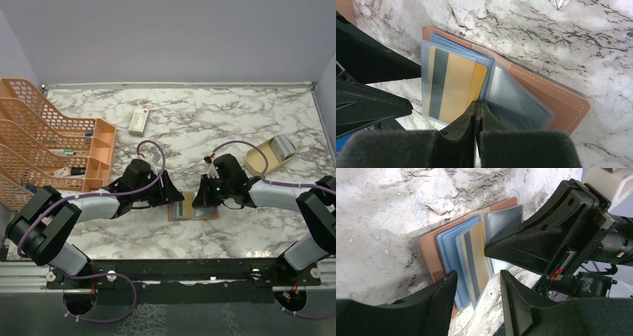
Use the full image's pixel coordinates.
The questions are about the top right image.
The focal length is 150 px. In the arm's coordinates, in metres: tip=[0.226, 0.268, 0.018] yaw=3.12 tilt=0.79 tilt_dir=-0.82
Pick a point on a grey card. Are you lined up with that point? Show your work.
Grey card: at (514, 101)
Where the gripper would land if lowered vertically: (482, 100)
Error right in the picture ≈ 0.037 m
Error up in the picture ≈ 0.012 m
Picture right, in the arm's axes = (cos(yaw), sin(yaw)) = (cos(3.12), sin(3.12)) = (-1.000, 0.022)
Picture up, in the arm's axes = (-sin(yaw), cos(yaw)) = (-0.022, -1.000)
Move = error right × picture right + error up × picture up = 0.037 × (-1.000, 0.022) + 0.012 × (-0.022, -1.000) = (-0.037, -0.011) m
Target = tip + move = (0.226, 0.268) + (-0.037, -0.011) = (0.189, 0.257) m
Length of the move = √((-0.037)² + (-0.011)²) = 0.039 m
Lined up (within 0.02 m)? 0.039 ≥ 0.02, so no
